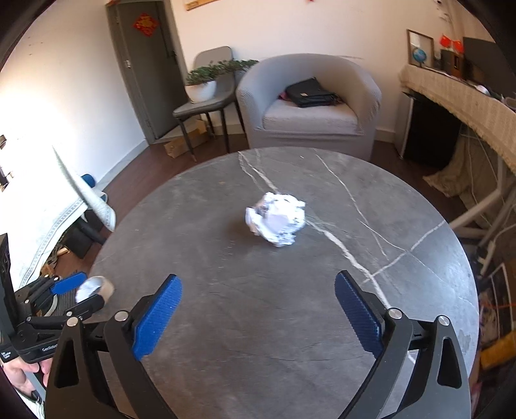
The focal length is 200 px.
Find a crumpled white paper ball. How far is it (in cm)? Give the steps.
Position in the image: (276, 222)
Opposite edges: (255, 205), (300, 230)
Size in pixels = √((300 - 255)² + (230 - 205)²) = 51 px
Physical size ≈ 5.0 cm
Depth = focal length × physical size / size in pixels = 200 × 5.0 / 51 = 19.6 cm
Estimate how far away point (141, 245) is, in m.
0.224
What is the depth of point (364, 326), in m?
0.067
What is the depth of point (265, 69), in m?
0.951
